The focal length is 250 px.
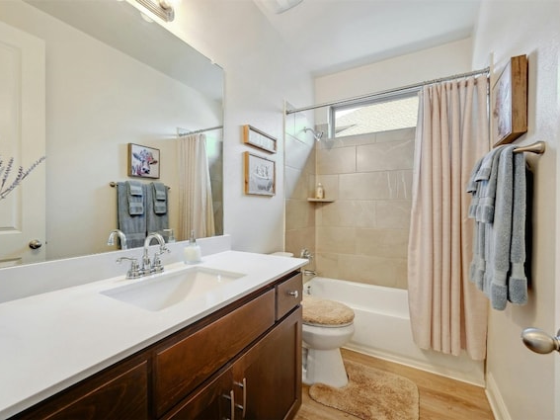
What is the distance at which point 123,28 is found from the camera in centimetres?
106

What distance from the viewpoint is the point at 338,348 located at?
1.64 m

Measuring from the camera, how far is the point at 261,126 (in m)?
1.92

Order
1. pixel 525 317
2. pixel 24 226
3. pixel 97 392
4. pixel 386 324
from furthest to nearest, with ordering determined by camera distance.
pixel 386 324 > pixel 525 317 > pixel 24 226 > pixel 97 392

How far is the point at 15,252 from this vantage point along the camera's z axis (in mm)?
773

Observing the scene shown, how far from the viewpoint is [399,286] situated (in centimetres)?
245

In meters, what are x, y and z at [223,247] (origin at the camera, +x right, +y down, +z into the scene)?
(-0.35, 0.23, 1.55)

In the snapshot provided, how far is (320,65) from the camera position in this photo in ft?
8.57

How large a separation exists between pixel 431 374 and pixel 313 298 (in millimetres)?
949

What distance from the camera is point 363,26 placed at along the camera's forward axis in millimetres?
2039

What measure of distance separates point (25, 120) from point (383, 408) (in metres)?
2.10

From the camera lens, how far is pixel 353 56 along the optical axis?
2.46 meters

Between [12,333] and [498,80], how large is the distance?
220 cm

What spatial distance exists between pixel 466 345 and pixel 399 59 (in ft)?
8.15

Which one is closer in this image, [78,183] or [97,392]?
[97,392]

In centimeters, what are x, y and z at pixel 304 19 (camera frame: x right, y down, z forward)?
(19, -149, 195)

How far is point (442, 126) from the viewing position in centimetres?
182

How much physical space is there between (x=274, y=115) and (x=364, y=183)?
1184mm

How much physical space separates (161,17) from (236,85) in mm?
572

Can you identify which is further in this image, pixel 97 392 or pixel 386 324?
pixel 386 324

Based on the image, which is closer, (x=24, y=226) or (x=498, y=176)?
(x=24, y=226)

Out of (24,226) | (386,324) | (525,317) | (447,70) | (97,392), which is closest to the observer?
(97,392)

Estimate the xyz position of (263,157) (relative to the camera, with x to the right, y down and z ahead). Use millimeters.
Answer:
(-133, -406, 1933)
